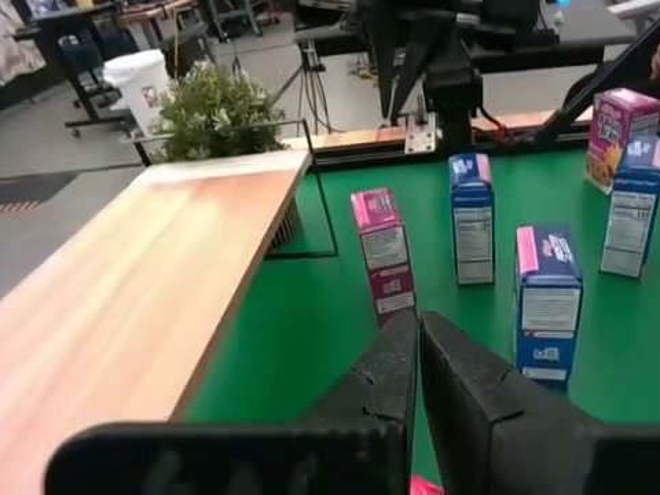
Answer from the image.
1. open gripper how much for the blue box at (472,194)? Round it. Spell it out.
Four centimetres
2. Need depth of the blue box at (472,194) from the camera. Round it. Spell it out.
Forty-two centimetres
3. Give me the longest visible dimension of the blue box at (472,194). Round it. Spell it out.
Fourteen centimetres
